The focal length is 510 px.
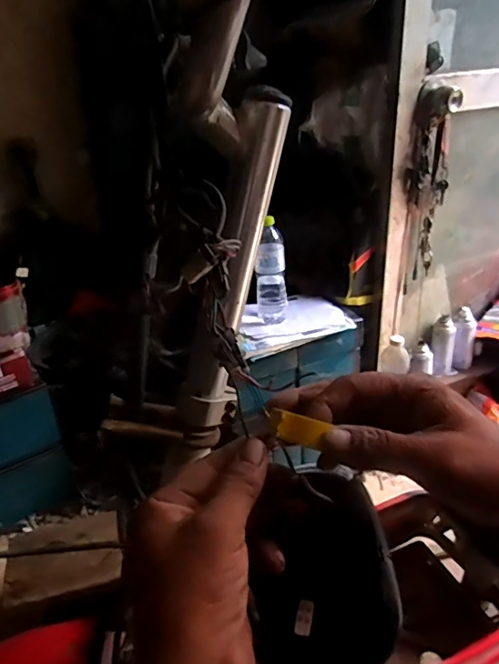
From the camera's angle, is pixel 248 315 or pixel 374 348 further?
pixel 374 348

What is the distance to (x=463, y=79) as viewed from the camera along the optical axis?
3.467 ft

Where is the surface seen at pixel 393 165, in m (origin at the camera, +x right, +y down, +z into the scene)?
(0.304, -0.352, 1.076)

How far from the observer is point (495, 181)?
129.3 centimetres

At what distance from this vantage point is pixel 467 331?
52.70 inches

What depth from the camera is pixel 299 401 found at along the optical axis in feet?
1.19

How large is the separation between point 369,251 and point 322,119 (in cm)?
41.6

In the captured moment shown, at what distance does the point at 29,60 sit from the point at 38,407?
2.960ft

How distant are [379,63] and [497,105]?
33.0 centimetres

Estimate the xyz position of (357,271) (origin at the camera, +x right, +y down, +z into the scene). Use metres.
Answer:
(0.241, -0.135, 1.142)

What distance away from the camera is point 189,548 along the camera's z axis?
10.26 inches

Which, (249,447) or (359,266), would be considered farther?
(359,266)

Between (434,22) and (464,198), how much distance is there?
1.493 ft

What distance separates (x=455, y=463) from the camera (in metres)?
0.29

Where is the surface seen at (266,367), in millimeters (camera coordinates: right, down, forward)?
(35, 75, 1062)

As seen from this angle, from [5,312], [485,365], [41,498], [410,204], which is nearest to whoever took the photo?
[5,312]

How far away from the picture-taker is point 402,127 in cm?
103.9

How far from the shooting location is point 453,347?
132.6 cm

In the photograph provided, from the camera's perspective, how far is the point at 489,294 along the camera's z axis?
1.36 m

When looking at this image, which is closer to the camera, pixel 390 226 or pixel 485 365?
pixel 390 226

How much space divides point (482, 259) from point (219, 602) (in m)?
1.38

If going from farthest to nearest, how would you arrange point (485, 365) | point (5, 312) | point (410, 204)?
1. point (485, 365)
2. point (410, 204)
3. point (5, 312)

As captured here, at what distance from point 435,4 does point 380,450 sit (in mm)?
1041
